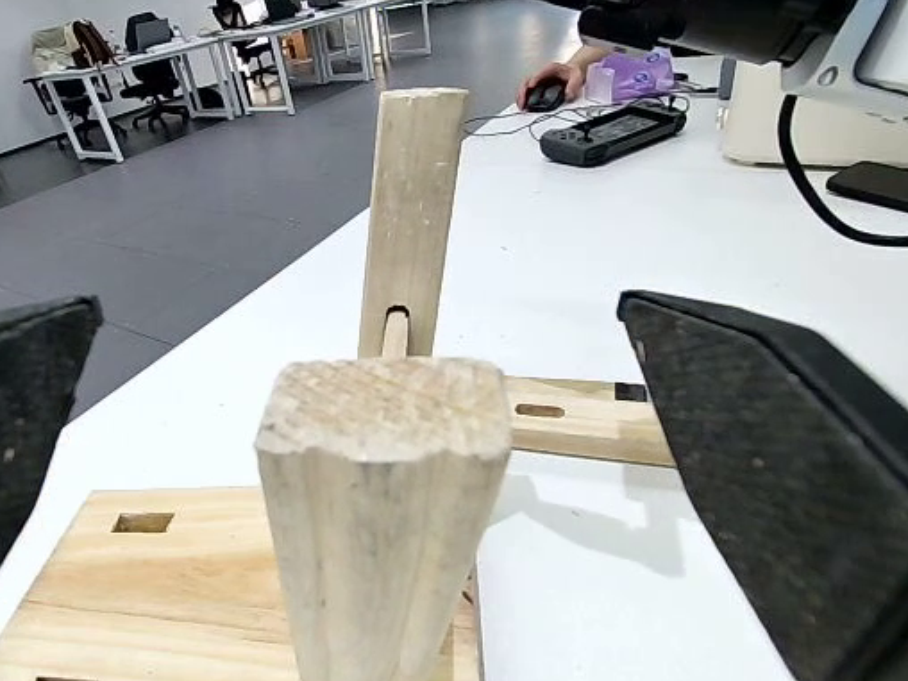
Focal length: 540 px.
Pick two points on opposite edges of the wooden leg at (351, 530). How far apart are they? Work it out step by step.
True size: about 3.9 cm
Opposite edges: (272, 530), (483, 530)
Size in the image = 483 - 272 = 211 px
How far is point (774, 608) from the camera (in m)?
0.063
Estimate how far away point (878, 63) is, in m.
0.175
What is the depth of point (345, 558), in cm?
10.0
